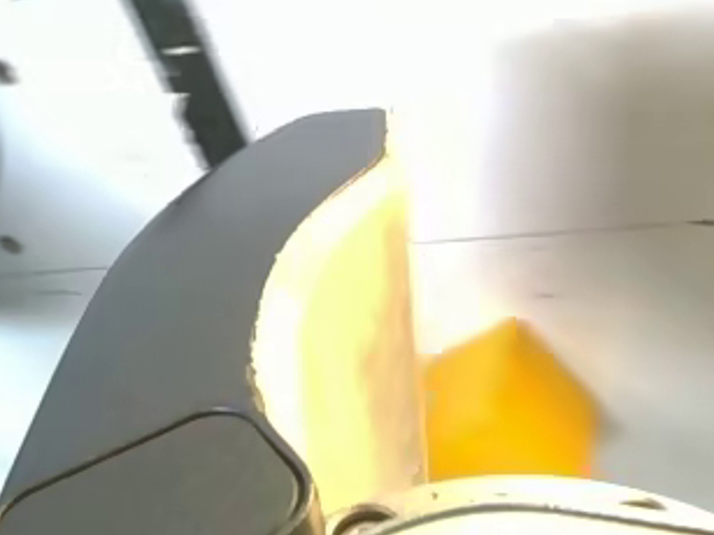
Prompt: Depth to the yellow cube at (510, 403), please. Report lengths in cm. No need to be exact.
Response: 25cm

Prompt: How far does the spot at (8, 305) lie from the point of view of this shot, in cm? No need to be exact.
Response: 34cm

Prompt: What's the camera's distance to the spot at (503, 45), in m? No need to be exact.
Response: 0.21m

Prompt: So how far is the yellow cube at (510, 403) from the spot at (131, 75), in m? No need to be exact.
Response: 0.14m

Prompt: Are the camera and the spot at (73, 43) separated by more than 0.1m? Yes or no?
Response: Yes

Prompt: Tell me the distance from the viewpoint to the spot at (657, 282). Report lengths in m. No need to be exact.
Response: 0.24m

